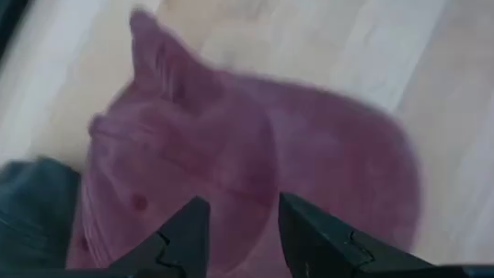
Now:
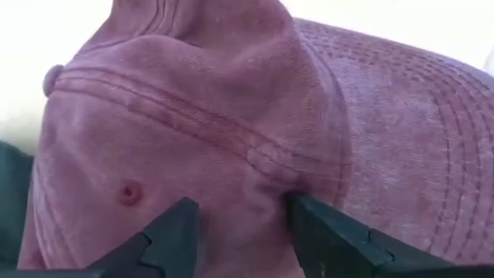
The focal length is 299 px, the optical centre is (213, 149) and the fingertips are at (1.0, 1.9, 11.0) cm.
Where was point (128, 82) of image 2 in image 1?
[141, 131]
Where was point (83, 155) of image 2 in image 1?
[113, 176]
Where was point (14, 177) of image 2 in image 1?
[69, 186]
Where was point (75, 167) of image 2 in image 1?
[108, 184]
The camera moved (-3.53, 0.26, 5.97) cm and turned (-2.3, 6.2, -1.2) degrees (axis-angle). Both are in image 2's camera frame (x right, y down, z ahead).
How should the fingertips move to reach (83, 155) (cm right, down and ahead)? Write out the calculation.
Same point in image 1: (113, 176)
Lens distortion: small
Without the rotation = (113, 176) rotated by (2.3, -6.2, 1.2) degrees = (75, 162)
Shift in x = 75 - 83 = -8 px, too small to triangulate
Depth by eye ≈ 10.9 cm
Right of the camera = (x - centre x) × depth / focal length = (83 - 213) × 10.9 / 299 = -4.7 cm
Down from the camera = (y - centre y) × depth / focal length = (155 - 149) × 10.9 / 299 = 0.2 cm
From the fingertips = (right, down, depth) - fingertips = (-4.7, 0.2, 10.9) - (1.0, 1.9, 11.0) = (-5.7, -1.7, -0.1) cm
Between the fingers? no
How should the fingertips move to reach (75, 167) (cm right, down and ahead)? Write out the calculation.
Same point in image 1: (108, 184)
Lens distortion: small, but the point shifts too little to triangulate reliably
Depth by eye ≈ 11.1 cm
Right of the camera = (x - centre x) × depth / focal length = (75 - 213) × 11.1 / 299 = -5.1 cm
Down from the camera = (y - centre y) × depth / focal length = (167 - 149) × 11.1 / 299 = 0.7 cm
From the fingertips = (right, down, depth) - fingertips = (-5.1, 0.7, 11.1) - (1.0, 1.9, 11.0) = (-6.1, -1.2, 0.1) cm
Between the fingers? no
